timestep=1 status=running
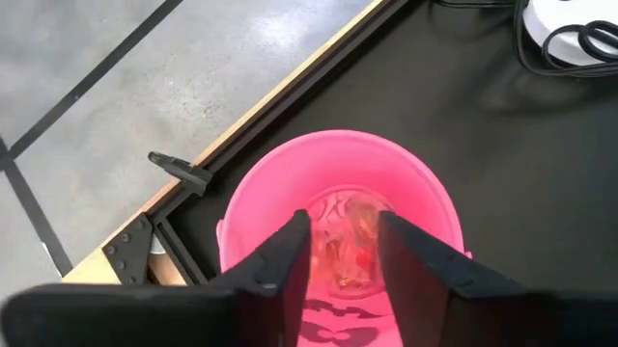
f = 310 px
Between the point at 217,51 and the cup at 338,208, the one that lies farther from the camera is the point at 217,51.
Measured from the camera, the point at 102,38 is 1.51 metres away.
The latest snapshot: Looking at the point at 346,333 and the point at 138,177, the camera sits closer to the point at 346,333.
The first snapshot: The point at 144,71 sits 1.40 metres from the camera.
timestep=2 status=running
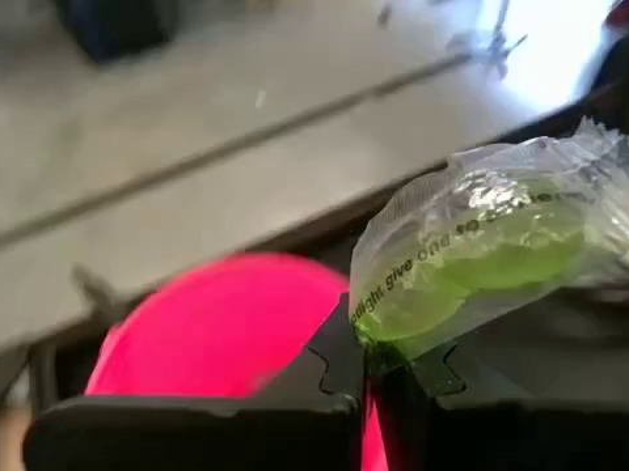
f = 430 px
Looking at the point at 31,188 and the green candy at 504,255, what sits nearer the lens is the green candy at 504,255.
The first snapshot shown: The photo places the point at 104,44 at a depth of 1.50 metres.
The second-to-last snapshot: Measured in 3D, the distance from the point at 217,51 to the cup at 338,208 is 1.26 metres.
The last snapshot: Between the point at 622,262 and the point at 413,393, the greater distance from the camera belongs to the point at 622,262.
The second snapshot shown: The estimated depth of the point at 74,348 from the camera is 0.34 metres.
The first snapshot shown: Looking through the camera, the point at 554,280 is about 0.26 metres away.
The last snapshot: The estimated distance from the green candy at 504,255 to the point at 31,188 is 2.11 metres.
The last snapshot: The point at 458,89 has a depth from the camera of 1.94 metres.
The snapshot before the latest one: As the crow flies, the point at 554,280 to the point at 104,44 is 1.87 metres.
